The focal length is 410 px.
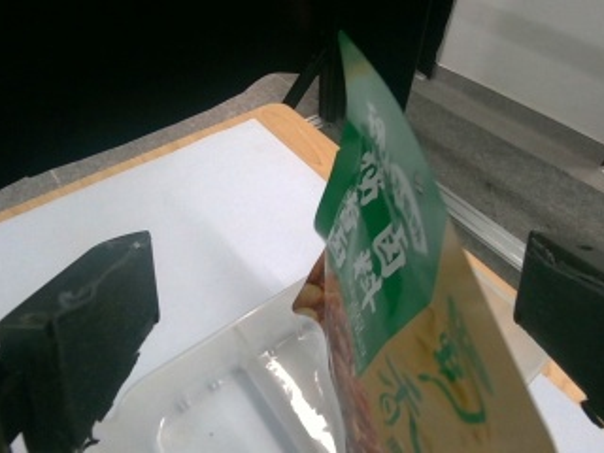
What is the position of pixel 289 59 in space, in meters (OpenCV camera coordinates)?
(-0.045, -0.619, 1.516)

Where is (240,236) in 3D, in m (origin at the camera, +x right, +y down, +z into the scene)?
(-0.060, 0.010, 0.400)

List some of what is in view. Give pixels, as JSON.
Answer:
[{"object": "clear plastic tray", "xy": [223, 397]}]

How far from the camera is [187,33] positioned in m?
1.205

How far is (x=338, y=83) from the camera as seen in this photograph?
1.493 m

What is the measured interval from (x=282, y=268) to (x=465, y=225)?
3.344 feet

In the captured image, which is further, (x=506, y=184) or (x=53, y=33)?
(x=506, y=184)

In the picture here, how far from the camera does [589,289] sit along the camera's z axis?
0.233 feet

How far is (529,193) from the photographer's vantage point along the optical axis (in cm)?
133.8

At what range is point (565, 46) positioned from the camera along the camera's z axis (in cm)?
133.1

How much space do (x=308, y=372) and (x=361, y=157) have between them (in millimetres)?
190

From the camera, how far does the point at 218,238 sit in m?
0.399

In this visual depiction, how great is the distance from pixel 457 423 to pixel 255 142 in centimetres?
41.4

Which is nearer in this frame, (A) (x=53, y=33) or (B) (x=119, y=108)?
(A) (x=53, y=33)

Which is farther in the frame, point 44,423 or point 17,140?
point 17,140

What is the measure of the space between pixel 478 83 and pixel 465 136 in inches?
11.22

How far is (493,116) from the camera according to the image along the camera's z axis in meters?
1.617

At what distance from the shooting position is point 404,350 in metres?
0.154
